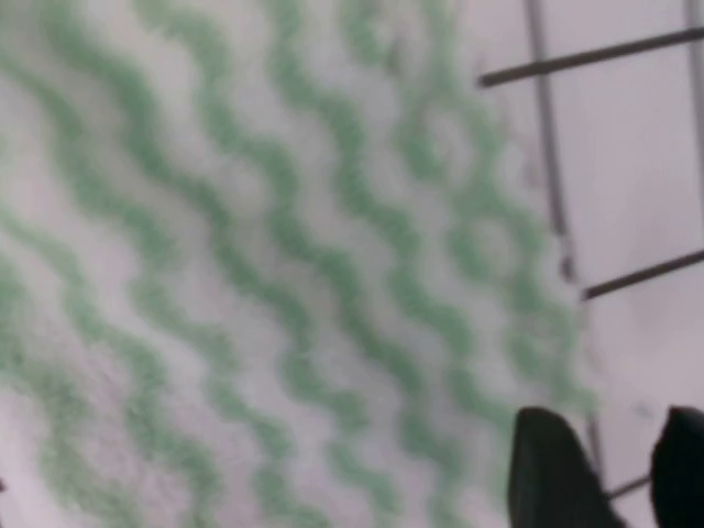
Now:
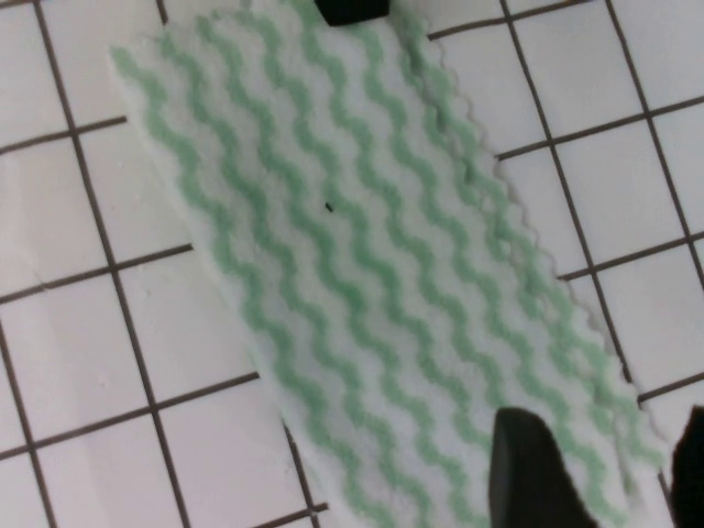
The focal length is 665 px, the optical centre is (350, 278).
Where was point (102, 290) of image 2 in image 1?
out of view
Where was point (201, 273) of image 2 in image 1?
out of view
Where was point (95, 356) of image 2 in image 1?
out of view
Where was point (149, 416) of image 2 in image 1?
out of view
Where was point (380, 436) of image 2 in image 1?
[130, 361]
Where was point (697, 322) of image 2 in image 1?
[674, 190]
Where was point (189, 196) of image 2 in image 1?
out of view
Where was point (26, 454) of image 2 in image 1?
out of view
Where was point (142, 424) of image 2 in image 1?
out of view
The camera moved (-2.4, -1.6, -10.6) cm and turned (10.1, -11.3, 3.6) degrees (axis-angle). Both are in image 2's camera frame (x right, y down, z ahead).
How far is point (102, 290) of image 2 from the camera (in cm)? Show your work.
Match in image 1: out of view, so can't triangulate
Depth ≈ 22.0 cm
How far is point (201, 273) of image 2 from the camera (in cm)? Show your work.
Match in image 1: out of view, so can't triangulate
Depth ≈ 22.4 cm
